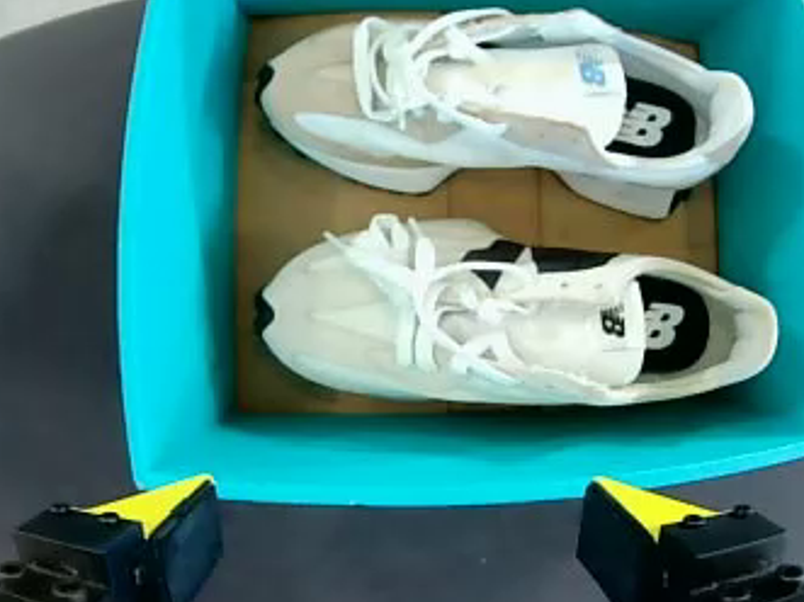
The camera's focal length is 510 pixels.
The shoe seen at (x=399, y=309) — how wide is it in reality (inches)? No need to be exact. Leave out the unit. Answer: 3
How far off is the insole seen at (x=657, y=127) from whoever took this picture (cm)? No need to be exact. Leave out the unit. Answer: 29
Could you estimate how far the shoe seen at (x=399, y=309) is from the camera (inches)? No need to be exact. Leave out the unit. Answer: 10
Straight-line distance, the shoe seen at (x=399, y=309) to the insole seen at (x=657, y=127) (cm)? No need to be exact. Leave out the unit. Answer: 20
